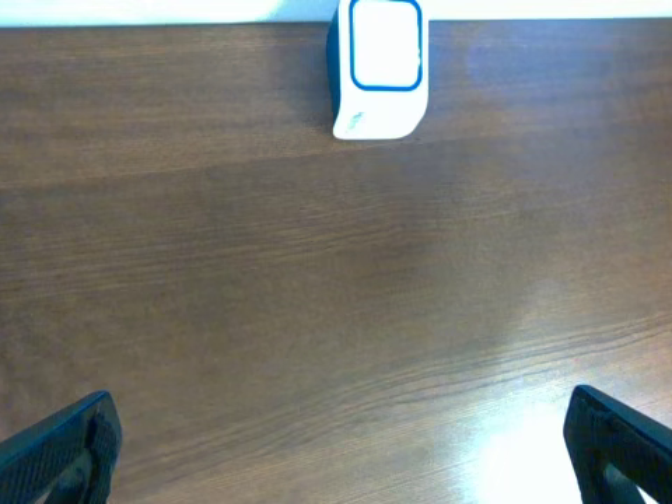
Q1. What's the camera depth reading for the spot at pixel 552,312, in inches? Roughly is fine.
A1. Estimated at 20 inches.

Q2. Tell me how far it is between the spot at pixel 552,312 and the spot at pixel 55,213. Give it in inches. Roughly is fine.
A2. Around 21 inches, point to point.

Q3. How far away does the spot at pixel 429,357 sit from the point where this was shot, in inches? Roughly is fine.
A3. Roughly 19 inches.

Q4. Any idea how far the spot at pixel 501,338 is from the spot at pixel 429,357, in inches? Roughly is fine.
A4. Estimated: 4 inches.

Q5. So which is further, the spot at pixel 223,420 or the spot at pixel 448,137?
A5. That would be the spot at pixel 448,137.

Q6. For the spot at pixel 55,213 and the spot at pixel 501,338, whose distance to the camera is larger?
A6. Looks like the spot at pixel 501,338.

